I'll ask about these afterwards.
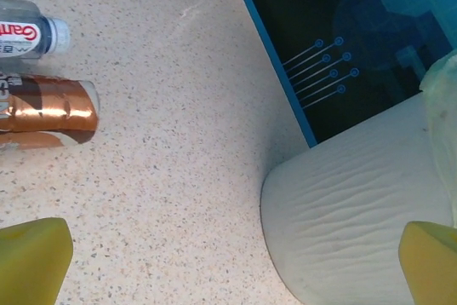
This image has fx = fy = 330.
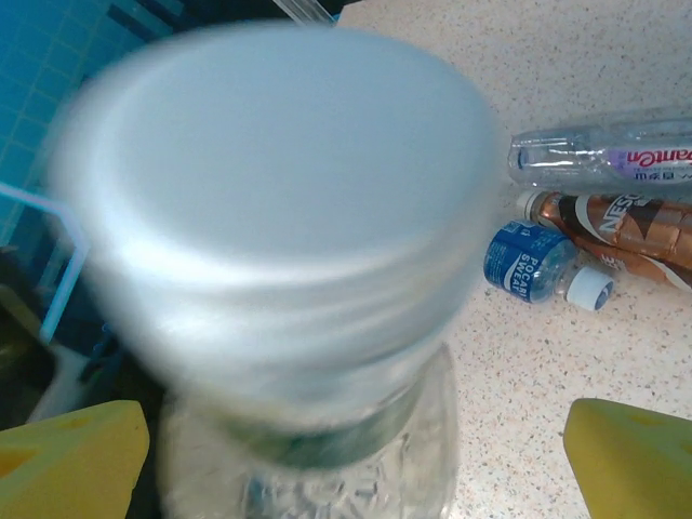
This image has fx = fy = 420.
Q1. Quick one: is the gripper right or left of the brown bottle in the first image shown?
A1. right

